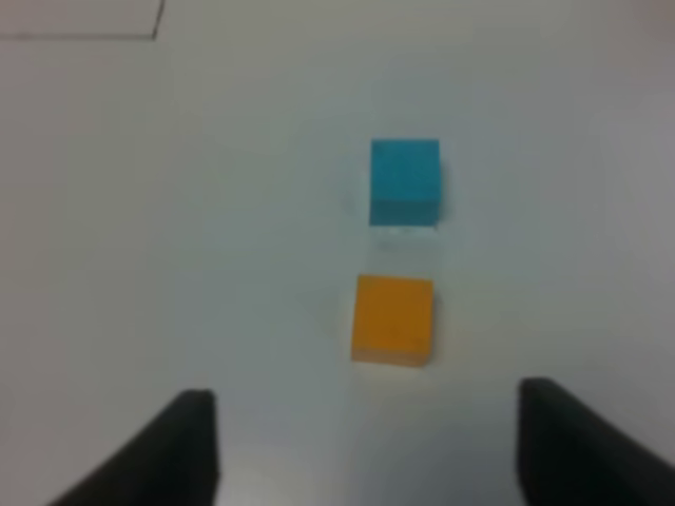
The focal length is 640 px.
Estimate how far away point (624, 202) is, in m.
0.398
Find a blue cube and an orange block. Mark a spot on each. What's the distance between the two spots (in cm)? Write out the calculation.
Blue cube: pixel (404, 166), depth ≈ 36.6 cm
Orange block: pixel (394, 306), depth ≈ 33.3 cm
Difference across the image ≈ 7.8 cm
Depth difference = 36.6 - 33.3 = 3.3 cm
Straight-line distance = √(difference across the image² + depth difference²) = √(7.8² + 3.3²) = 8.5 cm
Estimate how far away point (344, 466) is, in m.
0.335
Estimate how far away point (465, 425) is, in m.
0.344
